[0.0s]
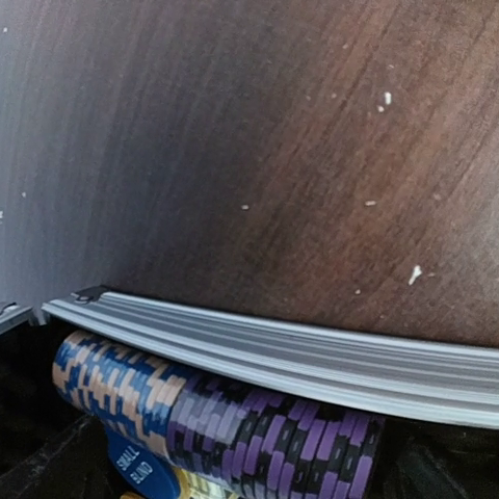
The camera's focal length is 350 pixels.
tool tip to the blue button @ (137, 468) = 7.9 cm
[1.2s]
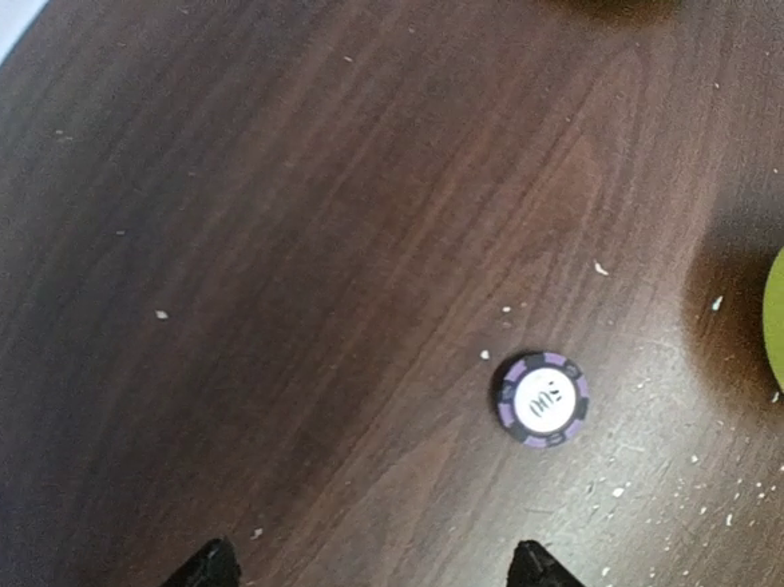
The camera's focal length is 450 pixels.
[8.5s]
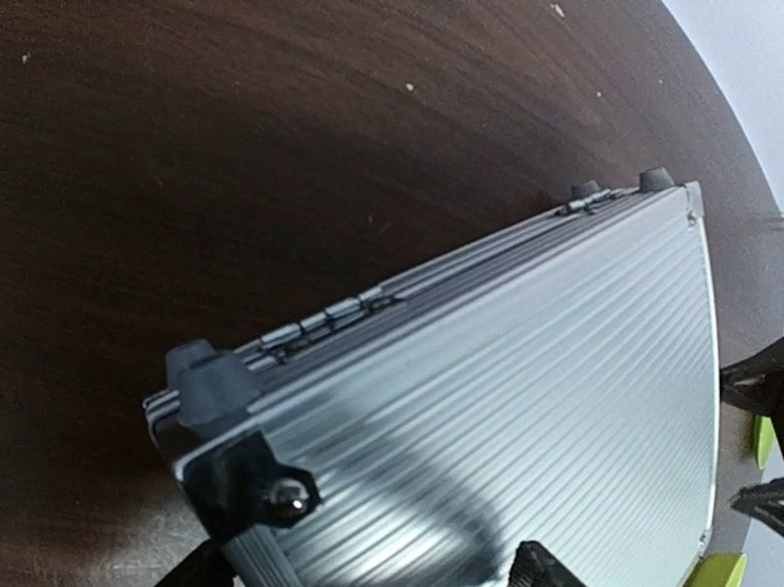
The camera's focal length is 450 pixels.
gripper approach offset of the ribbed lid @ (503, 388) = 1.3 cm
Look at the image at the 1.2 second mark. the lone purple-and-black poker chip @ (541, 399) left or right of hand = Right
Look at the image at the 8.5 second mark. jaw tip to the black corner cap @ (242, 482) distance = 4.9 cm
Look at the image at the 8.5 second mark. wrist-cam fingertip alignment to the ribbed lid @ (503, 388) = 2.6 cm to the right; 4.0 cm up
